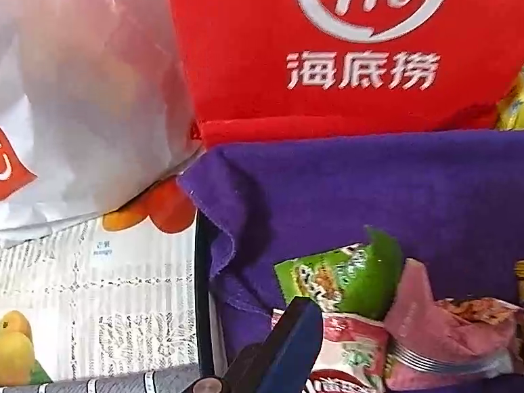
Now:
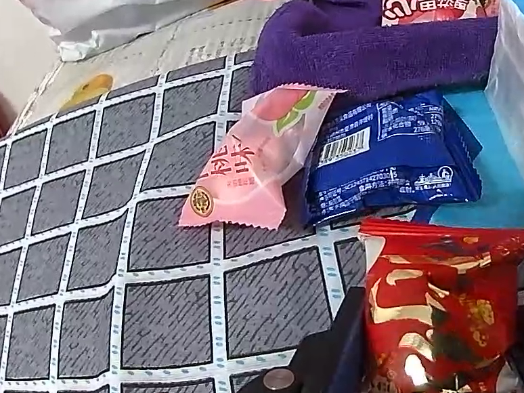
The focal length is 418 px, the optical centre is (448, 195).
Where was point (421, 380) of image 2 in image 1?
out of view
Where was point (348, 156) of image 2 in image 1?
out of view
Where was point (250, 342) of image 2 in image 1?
out of view
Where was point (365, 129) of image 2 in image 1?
out of view
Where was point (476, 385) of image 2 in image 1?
out of view
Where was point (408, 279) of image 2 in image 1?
out of view
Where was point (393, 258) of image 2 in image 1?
out of view
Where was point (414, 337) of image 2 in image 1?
out of view
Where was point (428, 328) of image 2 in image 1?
out of view
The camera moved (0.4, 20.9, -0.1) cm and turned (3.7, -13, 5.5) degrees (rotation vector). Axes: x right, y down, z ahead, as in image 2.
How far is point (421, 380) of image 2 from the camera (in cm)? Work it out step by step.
Match in image 1: out of view, so can't triangulate
Estimated depth ≈ 9.0 cm
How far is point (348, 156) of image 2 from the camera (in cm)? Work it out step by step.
Match in image 1: out of view, so can't triangulate
Estimated depth ≈ 14.4 cm
